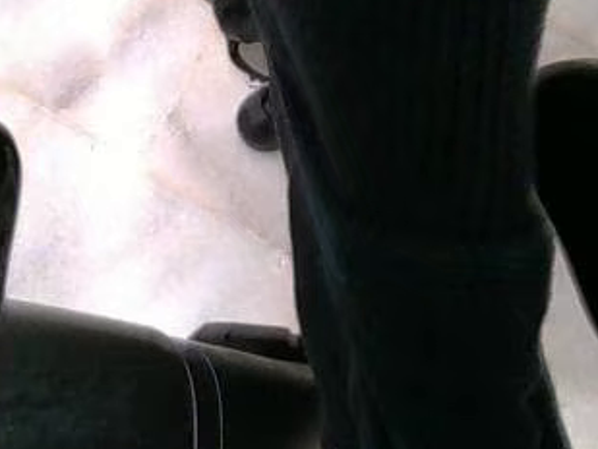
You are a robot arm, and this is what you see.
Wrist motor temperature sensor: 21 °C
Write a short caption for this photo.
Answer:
A dark, cloth-like item fills much of a dim close-up view above a pale, shiny floor.
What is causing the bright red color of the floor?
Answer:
The floor isn't red; it's pale and whitish.
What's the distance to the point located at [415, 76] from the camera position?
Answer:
I'd say 60 millimetres.
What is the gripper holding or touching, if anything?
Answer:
Unclear; no definite grip is visible
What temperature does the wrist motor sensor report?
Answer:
The wrist motor sensor reports 21 °C.
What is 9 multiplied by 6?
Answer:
54
